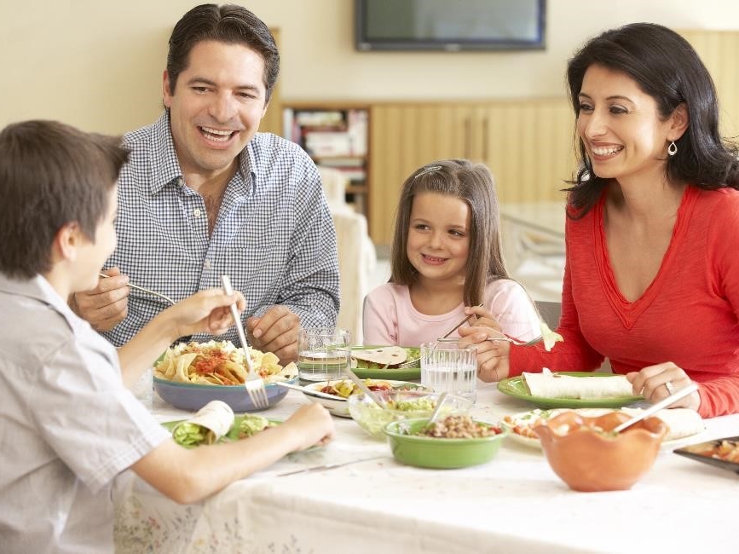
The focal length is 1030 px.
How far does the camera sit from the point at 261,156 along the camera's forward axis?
7.93 ft

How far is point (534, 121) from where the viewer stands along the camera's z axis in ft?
27.9

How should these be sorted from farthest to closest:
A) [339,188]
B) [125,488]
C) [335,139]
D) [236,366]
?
1. [335,139]
2. [339,188]
3. [236,366]
4. [125,488]

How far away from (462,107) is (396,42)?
2.50 ft

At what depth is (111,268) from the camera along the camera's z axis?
2.08 metres

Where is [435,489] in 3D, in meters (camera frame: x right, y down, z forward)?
(0.08, 0.26, 1.27)

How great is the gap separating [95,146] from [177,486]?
0.46 metres

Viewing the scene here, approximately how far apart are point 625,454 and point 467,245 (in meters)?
1.22

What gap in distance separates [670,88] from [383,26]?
6723 millimetres

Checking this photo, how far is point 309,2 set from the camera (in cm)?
854

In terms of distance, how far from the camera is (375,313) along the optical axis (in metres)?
2.47

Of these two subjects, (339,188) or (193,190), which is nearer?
(193,190)

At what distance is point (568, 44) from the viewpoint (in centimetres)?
867

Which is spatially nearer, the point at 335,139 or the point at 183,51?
the point at 183,51

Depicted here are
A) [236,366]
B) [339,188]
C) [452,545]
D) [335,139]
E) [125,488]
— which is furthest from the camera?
[335,139]

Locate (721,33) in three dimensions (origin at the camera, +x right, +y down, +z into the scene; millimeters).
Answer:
(2906, -2009, 8523)

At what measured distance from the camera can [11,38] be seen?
8.83 m

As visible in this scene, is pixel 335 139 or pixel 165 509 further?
pixel 335 139

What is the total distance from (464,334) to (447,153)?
6.72 m

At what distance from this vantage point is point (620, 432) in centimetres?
137

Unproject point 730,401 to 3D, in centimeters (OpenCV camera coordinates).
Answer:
(58, 20, 165)

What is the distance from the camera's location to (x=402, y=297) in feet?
8.18

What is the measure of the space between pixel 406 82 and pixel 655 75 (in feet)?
22.6
